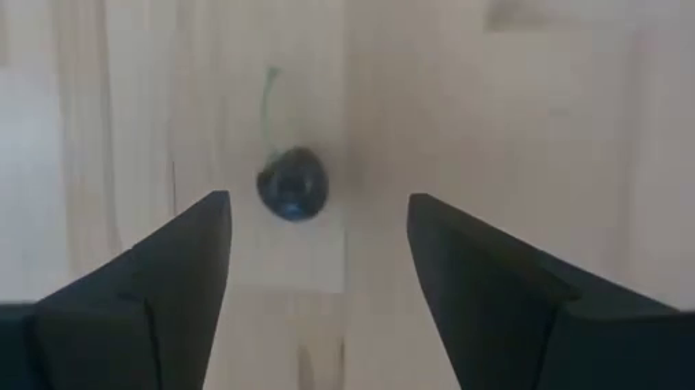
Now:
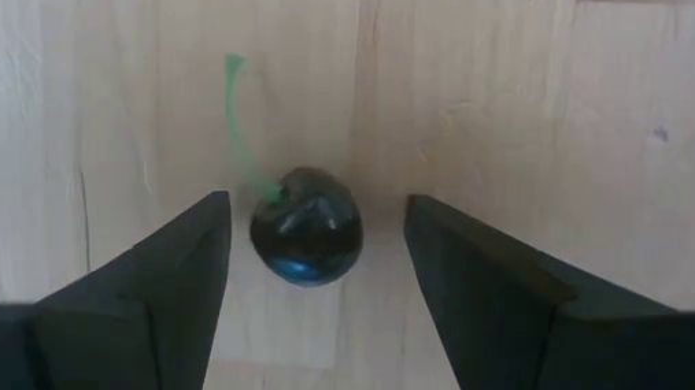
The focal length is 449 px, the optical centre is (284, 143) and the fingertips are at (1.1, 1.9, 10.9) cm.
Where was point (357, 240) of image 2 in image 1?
[325, 189]
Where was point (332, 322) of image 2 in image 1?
[339, 256]
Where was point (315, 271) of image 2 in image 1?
[302, 211]
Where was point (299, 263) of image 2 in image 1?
[293, 204]
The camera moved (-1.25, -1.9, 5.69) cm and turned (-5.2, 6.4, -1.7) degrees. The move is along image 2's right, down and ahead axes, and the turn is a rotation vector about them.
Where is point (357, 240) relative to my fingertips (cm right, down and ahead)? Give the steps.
In image 1: (325, 189)
Lens distortion: small
Corrected for the turn = (325, 189) rotated by (5.2, -6.4, 1.7) degrees = (274, 148)
Disparity in y = 148 - 240 = -92 px
Pixels from centre = 148 - 143 = 5 px
Depth = (focal length × move down - pixels from centre × move ahead) / disparity = (449 × (-1.9) - 5 × 5.69) / (-92) = (-853.1 - 28.45) / (-92) = -881.55 / (-92) = 9.6 cm
Right of the camera = (x - centre x) × depth / focal length = (357 - 284) × 9.6 / 449 = 1.6 cm
Down from the camera = (y - centre y) × depth / focal length = (240 - 143) × 9.6 / 449 = 2.1 cm
Offset = (right, down, depth) - fingertips = (1.6, 2.1, 9.6) - (1.1, 1.9, 10.9) = (0.5, 0.2, -1.3) cm
Would the fingertips close on that exact spot? yes
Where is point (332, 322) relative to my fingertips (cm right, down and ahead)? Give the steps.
In image 1: (339, 256)
Lens distortion: small
Corrected for the turn = (339, 256) rotated by (5.2, -6.4, 1.7) degrees = (285, 214)
Disparity in y = 214 - 322 = -108 px
Pixels from centre = 214 - 143 = 71 px
Depth = (focal length × move down - pixels from centre × move ahead) / disparity = (449 × (-1.9) - 71 × 5.69) / (-108) = (-853.1 - 403.99) / (-108) = -1257.09 / (-108) = 11.6 cm
Right of the camera = (x - centre x) × depth / focal length = (332 - 284) × 11.6 / 449 = 1.2 cm
Down from the camera = (y - centre y) × depth / focal length = (322 - 143) × 11.6 / 449 = 4.6 cm
Offset = (right, down, depth) - fingertips = (1.2, 4.6, 11.6) - (1.1, 1.9, 10.9) = (0.1, 2.7, 0.7) cm
Would the fingertips close on that exact spot? no
